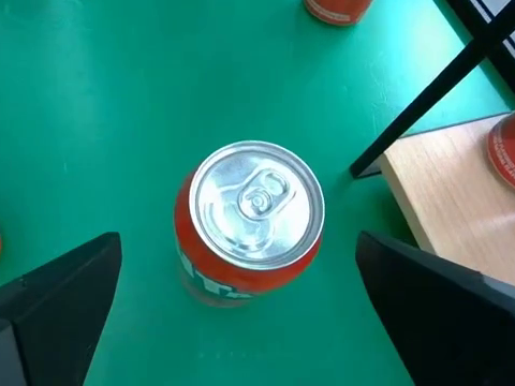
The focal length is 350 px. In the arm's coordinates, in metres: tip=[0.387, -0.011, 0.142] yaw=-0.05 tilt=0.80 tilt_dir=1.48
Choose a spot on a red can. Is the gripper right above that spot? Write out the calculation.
Red can: at (247, 219)
Spot straight below the gripper: (240, 263)
Gap right in the image: about 0.002 m
Gap up in the image: about 0.017 m
Image right, in the arm's axes = (cos(yaw), sin(yaw)) = (cos(-0.05), sin(-0.05)) = (0.999, -0.050)
Image up, in the arm's axes = (-sin(yaw), cos(yaw)) = (0.050, 0.999)
Move = gap right * image right + gap up * image up = 0.002 * (0.999, -0.050) + 0.017 * (0.050, 0.999) = (0.003, 0.017) m
Goal = tip + move = (0.387, -0.011) + (0.003, 0.017) = (0.390, 0.006) m
Distance to move = sqrt(0.003^2 + 0.017^2) = 0.017 m
Lined up (within 0.02 m)? 0.017 < 0.02, so yes
